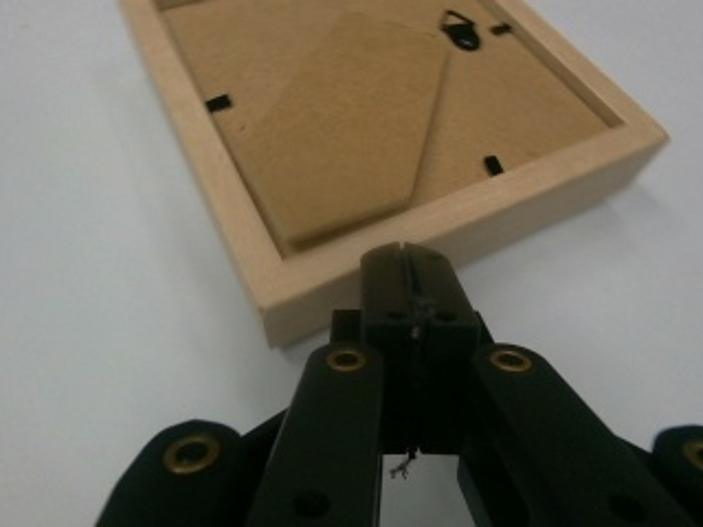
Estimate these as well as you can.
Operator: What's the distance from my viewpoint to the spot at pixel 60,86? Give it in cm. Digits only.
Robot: 16.6
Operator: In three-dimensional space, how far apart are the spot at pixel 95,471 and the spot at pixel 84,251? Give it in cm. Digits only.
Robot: 6.0
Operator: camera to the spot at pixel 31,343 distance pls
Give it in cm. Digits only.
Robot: 12.1
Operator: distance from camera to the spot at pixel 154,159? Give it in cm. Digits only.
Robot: 15.3
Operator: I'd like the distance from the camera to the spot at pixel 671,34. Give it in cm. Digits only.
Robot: 20.9
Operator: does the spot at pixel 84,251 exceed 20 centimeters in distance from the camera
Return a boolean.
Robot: False
